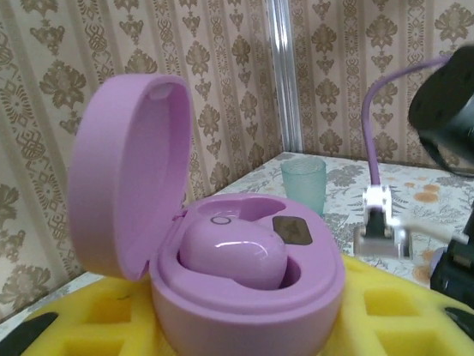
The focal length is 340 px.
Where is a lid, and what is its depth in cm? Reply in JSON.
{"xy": [108, 244], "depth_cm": 5.1}
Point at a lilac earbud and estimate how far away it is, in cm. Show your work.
Position in the image: (242, 250)
Endpoints: (183, 235), (286, 265)
Span in pixels = √((286 - 183)² + (265 - 235)²) = 107 px
Actual span ≈ 2.1 cm
Depth = focal length × actual span / span in pixels = 340 × 2.1 / 107 = 6.7 cm
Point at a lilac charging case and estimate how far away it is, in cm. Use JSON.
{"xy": [142, 220], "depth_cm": 7.6}
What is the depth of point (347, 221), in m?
0.570
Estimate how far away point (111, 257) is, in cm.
5.3
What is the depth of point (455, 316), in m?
0.058
